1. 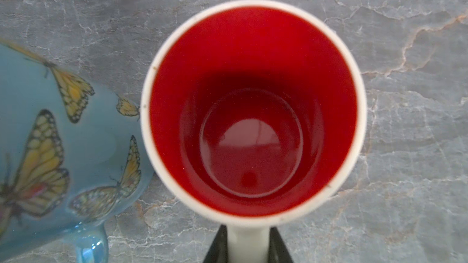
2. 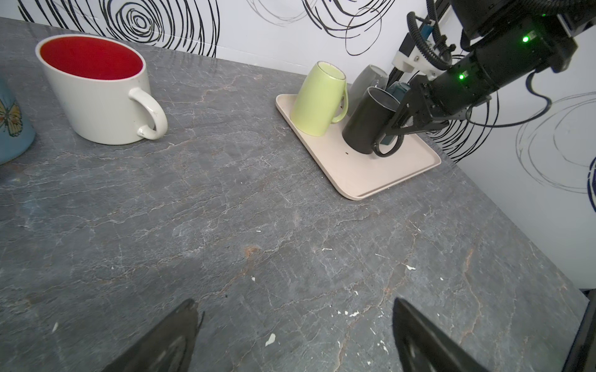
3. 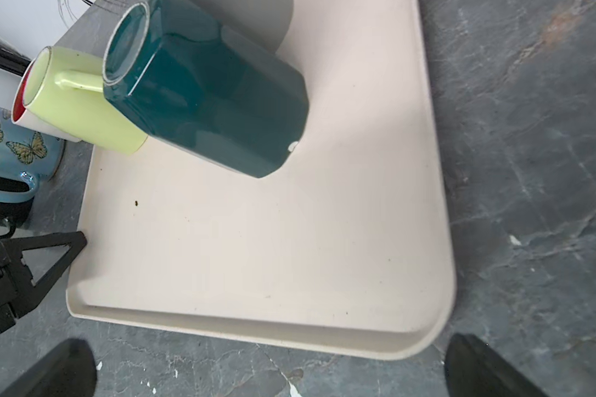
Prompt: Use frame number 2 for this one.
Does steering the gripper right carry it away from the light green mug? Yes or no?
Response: No.

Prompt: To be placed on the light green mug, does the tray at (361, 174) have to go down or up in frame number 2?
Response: up

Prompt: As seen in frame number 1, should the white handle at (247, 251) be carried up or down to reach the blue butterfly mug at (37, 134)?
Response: up

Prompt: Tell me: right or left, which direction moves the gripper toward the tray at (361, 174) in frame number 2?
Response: right

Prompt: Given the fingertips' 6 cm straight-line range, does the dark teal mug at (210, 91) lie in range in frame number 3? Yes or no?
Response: No.

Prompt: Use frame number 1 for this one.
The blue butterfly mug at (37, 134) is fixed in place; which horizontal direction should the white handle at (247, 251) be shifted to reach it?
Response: left

